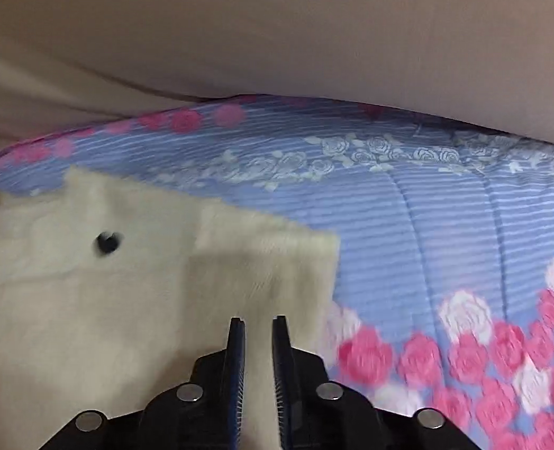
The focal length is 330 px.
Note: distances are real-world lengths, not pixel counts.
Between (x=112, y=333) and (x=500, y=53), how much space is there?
343 mm

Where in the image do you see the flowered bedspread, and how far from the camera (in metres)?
(468, 262), 0.217 metres

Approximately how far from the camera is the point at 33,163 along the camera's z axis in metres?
0.329

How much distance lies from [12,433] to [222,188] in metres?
0.282

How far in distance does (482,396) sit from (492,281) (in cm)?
8.7

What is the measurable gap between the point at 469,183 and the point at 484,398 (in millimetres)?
179

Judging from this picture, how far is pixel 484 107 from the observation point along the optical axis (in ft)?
0.741

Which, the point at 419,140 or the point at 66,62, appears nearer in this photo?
the point at 66,62

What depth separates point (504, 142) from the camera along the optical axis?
27.0 centimetres

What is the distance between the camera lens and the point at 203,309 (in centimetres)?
21.2

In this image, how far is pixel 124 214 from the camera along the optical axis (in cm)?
25.9

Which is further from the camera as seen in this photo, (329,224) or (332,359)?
(329,224)

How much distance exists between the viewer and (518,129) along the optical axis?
0.245 meters

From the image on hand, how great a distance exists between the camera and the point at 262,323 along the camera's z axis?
0.674 ft

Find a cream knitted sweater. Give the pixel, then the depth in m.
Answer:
(44, 315), 0.210 m

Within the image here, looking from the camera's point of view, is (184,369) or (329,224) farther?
(329,224)

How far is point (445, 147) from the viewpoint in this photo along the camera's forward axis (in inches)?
10.90

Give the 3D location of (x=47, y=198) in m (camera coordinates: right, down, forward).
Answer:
(-0.242, -0.031, 0.280)

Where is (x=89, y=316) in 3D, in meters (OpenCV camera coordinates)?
(-0.142, 0.069, 0.210)
